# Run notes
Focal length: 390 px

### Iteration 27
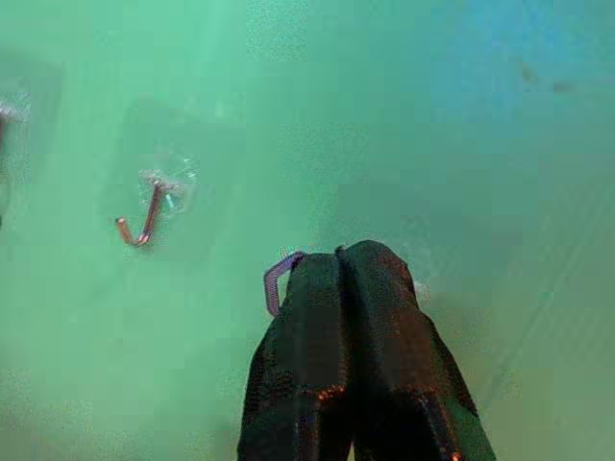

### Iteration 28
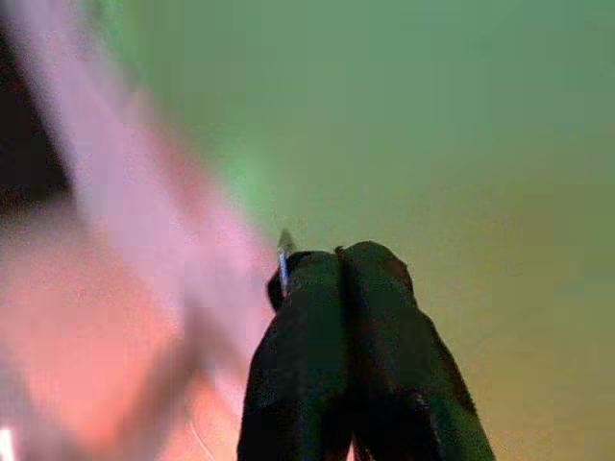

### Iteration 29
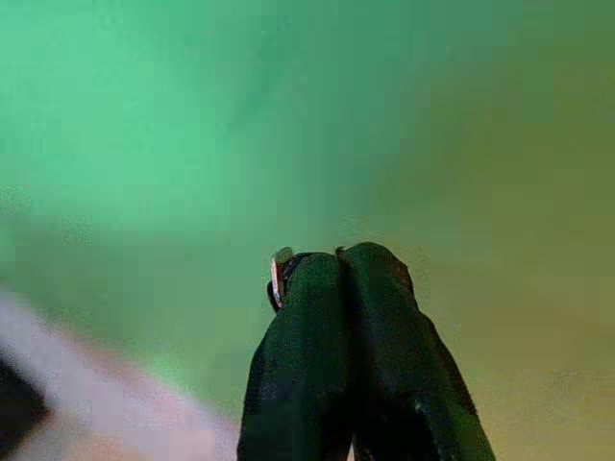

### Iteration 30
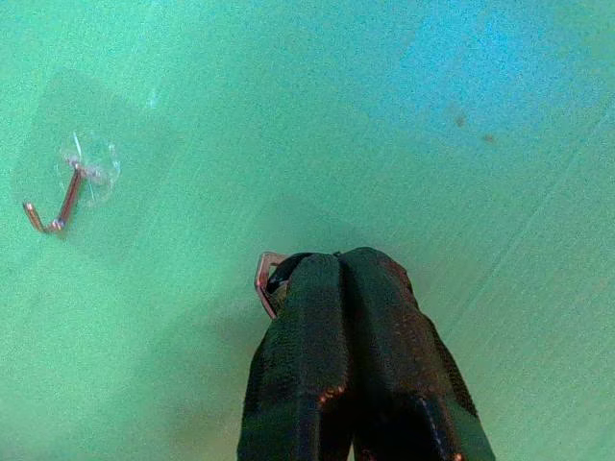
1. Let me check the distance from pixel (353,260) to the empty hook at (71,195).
0.109 metres.
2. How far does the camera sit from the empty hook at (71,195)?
0.139 metres.
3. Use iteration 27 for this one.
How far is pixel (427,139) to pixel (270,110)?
0.053 metres.
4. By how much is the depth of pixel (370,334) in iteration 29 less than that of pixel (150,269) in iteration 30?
0.071 metres.
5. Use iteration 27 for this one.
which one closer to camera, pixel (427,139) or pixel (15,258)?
Pixel (427,139).
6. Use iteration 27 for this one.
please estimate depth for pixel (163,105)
0.144 metres.
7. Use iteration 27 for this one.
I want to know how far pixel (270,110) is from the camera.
0.133 metres.
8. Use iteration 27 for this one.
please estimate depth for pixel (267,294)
0.136 metres.
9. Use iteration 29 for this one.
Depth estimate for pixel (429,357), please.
0.061 metres.
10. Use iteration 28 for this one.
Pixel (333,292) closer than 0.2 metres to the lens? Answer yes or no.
Yes.
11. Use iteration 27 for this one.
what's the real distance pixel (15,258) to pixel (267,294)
0.119 metres.
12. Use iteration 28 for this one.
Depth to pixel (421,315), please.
0.068 metres.
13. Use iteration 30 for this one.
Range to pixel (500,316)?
0.115 metres.
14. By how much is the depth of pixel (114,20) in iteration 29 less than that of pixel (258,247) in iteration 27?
0.032 metres.
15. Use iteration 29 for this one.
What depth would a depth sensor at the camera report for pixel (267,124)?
0.105 metres.
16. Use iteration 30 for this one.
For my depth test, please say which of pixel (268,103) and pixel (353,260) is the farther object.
Pixel (268,103).
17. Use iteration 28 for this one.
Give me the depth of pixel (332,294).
0.071 metres.
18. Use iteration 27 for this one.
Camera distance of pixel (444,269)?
0.118 metres.
